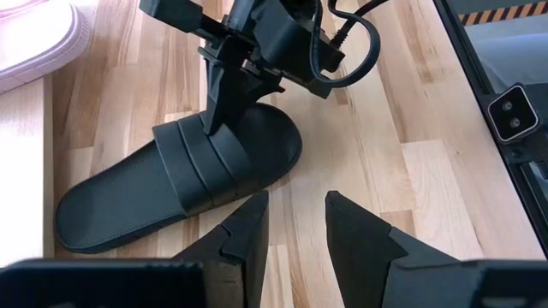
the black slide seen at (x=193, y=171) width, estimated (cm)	9
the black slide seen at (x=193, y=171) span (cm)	26
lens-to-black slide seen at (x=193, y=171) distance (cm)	24
